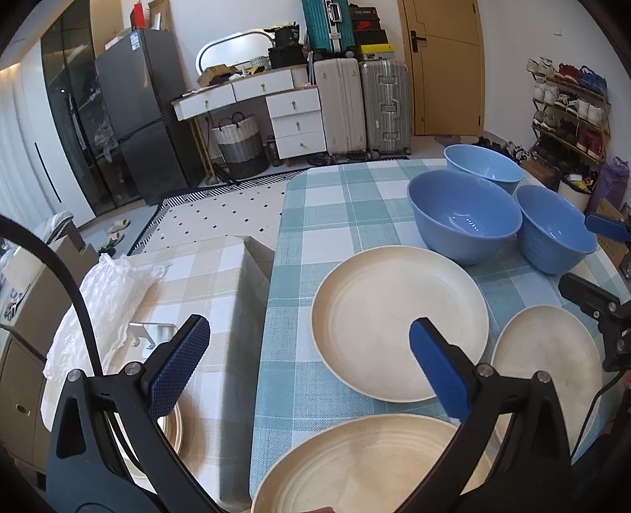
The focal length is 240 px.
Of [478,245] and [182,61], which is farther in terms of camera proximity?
[182,61]

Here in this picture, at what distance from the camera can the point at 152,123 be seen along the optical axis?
157.8 centimetres

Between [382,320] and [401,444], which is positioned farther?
[382,320]

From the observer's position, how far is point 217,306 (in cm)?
50.4

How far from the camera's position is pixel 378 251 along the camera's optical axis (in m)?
0.368

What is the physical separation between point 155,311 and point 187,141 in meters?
2.009

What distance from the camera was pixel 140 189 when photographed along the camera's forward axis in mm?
1984

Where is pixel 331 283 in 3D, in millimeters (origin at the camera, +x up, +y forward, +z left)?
(-51, 343, -32)

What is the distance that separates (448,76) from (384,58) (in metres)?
0.851

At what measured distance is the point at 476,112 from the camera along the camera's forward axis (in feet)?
6.722

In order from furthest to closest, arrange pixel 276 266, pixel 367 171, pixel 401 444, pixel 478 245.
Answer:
pixel 367 171
pixel 276 266
pixel 478 245
pixel 401 444

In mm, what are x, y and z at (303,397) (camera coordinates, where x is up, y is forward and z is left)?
(-179, 248, 7)

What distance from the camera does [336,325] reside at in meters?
0.317

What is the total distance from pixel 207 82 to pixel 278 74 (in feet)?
1.871

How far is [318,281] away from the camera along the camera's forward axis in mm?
384

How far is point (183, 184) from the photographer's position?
6.628 feet

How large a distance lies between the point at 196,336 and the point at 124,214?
295.7cm

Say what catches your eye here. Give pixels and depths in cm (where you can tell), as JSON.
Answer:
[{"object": "beige checked cloth", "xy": [189, 284], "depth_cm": 57.1}, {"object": "large bowl", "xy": [463, 221], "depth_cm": 39.4}, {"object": "metal stand", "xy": [152, 331]}]
